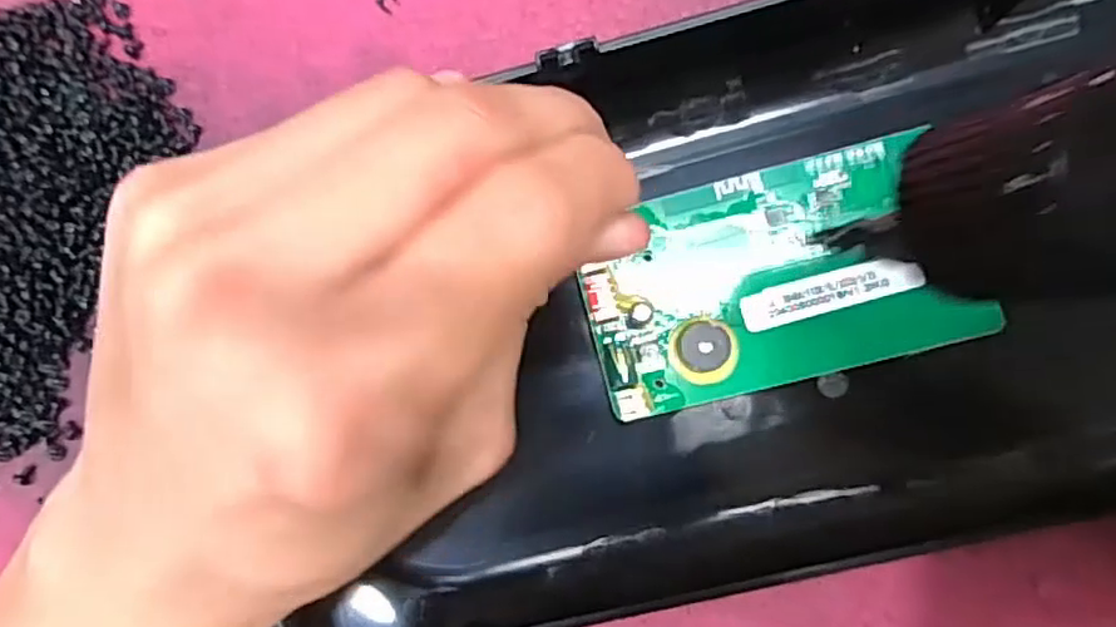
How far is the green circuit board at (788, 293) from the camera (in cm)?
21.2
